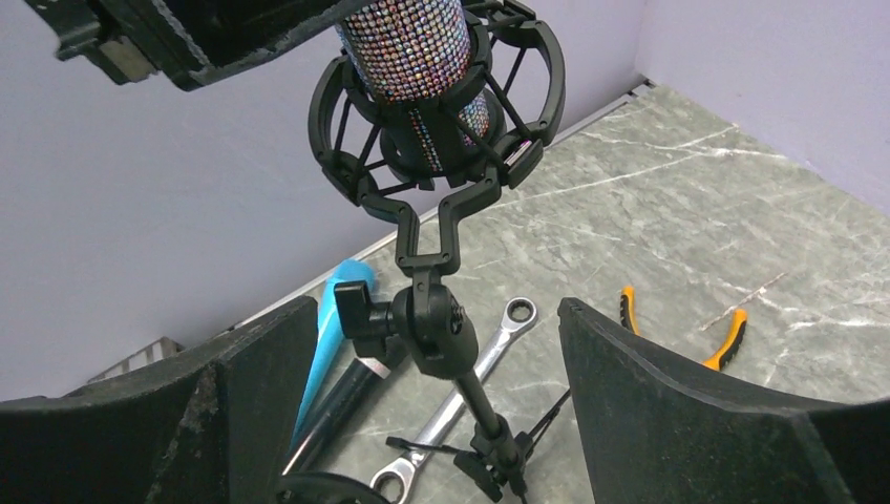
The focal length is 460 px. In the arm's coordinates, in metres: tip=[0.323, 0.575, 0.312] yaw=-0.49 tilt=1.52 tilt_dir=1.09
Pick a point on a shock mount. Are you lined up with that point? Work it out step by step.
Shock mount: pixel (416, 315)
Going straight down, the gripper lands at: (435, 307)
Gap right in the image: about -0.001 m
Gap up in the image: about -0.012 m
Image right, in the arm's axes = (cos(yaw), sin(yaw)) = (cos(-0.49), sin(-0.49)) = (0.882, -0.471)
Image up, in the arm's axes = (-sin(yaw), cos(yaw)) = (0.471, 0.882)
Move = gap right * image right + gap up * image up = -0.001 * (0.882, -0.471) + (-0.012) * (0.471, 0.882) = (-0.007, -0.010) m
Target = tip + move = (0.323, 0.575) + (-0.007, -0.010) = (0.316, 0.565) m
Distance to move = sqrt((-0.007)^2 + (-0.010)^2) = 0.012 m
Lined up (within 0.02 m)? 0.012 < 0.02, so yes
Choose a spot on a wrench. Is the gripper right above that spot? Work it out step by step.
Wrench: pixel (400, 473)
Going straight down, the gripper lands at: (435, 307)
Gap right in the image: about -0.105 m
Gap up in the image: about 0.008 m, ignoring height (the point only appears below the landing spot because of the viewpoint)
Image right, in the arm's axes = (cos(yaw), sin(yaw)) = (cos(-0.49), sin(-0.49)) = (0.882, -0.471)
Image up, in the arm's axes = (-sin(yaw), cos(yaw)) = (0.471, 0.882)
Move = gap right * image right + gap up * image up = -0.105 * (0.882, -0.471) + 0.008 * (0.471, 0.882) = (-0.089, 0.057) m
Target = tip + move = (0.323, 0.575) + (-0.089, 0.057) = (0.234, 0.632) m
Distance to move = sqrt((-0.089)^2 + 0.057^2) = 0.106 m
Lined up (within 0.02 m)? 0.106 >= 0.02, so no
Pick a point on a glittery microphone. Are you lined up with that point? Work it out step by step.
Glittery microphone: pixel (403, 36)
Going straight down, the gripper lands at: (435, 307)
Gap right in the image: about 0.006 m, ignoring height (the point only appears left of the landing spot because of the viewpoint)
Gap up in the image: about 0.048 m
Image right, in the arm's axes = (cos(yaw), sin(yaw)) = (cos(-0.49), sin(-0.49)) = (0.882, -0.471)
Image up, in the arm's axes = (-sin(yaw), cos(yaw)) = (0.471, 0.882)
Move = gap right * image right + gap up * image up = 0.006 * (0.882, -0.471) + 0.048 * (0.471, 0.882) = (0.028, 0.040) m
Target = tip + move = (0.323, 0.575) + (0.028, 0.040) = (0.351, 0.615) m
Distance to move = sqrt(0.028^2 + 0.040^2) = 0.049 m
Lined up (within 0.02 m)? 0.049 >= 0.02, so no
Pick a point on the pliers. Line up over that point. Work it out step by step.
Pliers: pixel (724, 354)
Going straight down, the gripper lands at: (435, 307)
Gap right in the image: about 0.180 m
Gap up in the image: about 0.086 m, ignoring height (the point only appears below the landing spot because of the viewpoint)
Image right, in the arm's axes = (cos(yaw), sin(yaw)) = (cos(-0.49), sin(-0.49)) = (0.882, -0.471)
Image up, in the arm's axes = (-sin(yaw), cos(yaw)) = (0.471, 0.882)
Move = gap right * image right + gap up * image up = 0.180 * (0.882, -0.471) + 0.086 * (0.471, 0.882) = (0.199, -0.009) m
Target = tip + move = (0.323, 0.575) + (0.199, -0.009) = (0.522, 0.566) m
Distance to move = sqrt(0.199^2 + (-0.009)^2) = 0.199 m
Lined up before moving (within 0.02 m)? 0.199 >= 0.02, so no
